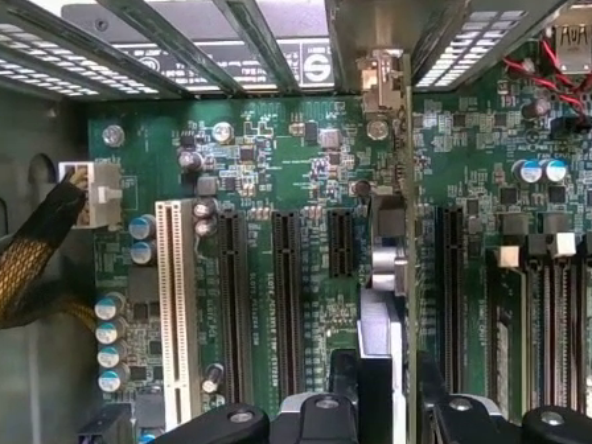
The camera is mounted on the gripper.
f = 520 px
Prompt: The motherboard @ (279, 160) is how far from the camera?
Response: 19.6 cm

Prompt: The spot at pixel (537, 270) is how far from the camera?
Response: 18.5 cm

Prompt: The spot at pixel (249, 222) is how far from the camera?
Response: 19.9 cm

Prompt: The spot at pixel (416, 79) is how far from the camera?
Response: 16.8 cm

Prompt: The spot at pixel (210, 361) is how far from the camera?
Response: 20.4 cm

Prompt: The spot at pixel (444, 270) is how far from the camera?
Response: 19.1 cm

